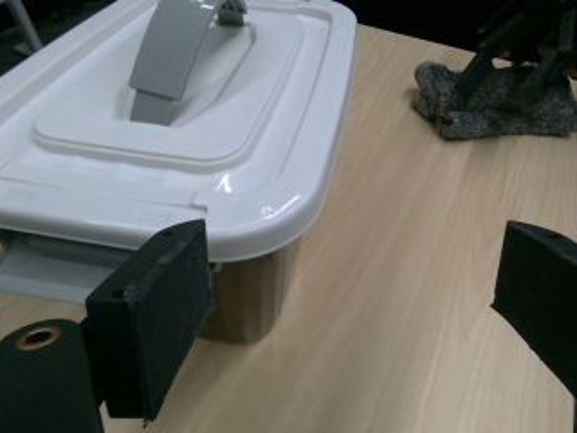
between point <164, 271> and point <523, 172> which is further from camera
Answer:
Point <523, 172>
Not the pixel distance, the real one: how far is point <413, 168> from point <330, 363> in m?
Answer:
Roughly 0.208 metres
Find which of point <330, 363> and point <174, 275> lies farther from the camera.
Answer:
Point <330, 363>
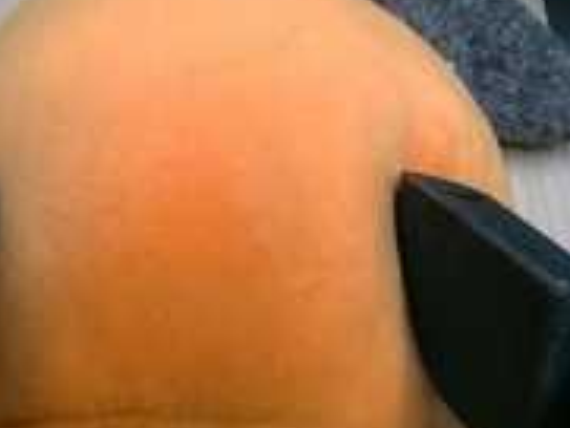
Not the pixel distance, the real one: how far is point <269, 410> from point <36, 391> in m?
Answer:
Roughly 0.029 metres
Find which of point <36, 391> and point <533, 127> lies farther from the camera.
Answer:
Point <533, 127>
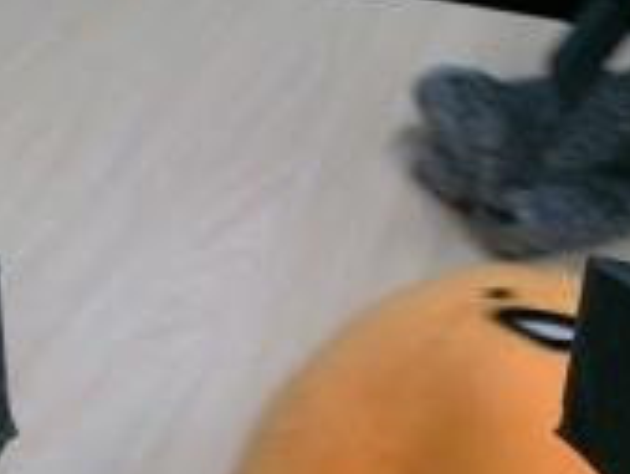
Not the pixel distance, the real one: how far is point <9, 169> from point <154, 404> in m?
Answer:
Roughly 0.166 metres
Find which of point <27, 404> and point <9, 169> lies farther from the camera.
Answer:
Point <9, 169>
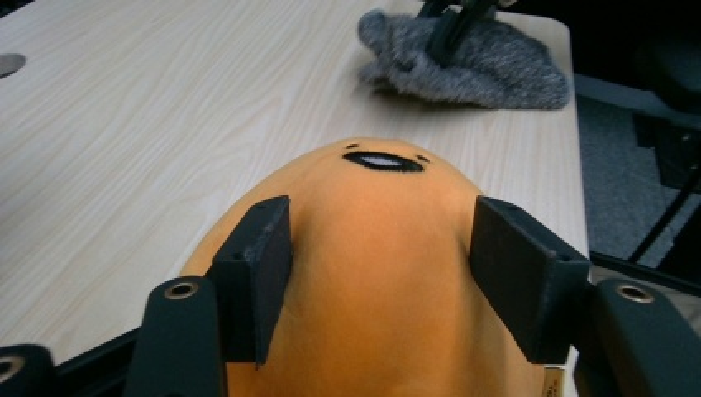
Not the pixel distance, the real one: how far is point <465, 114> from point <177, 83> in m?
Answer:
Roughly 0.251 metres
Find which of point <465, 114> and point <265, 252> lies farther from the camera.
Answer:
Point <465, 114>
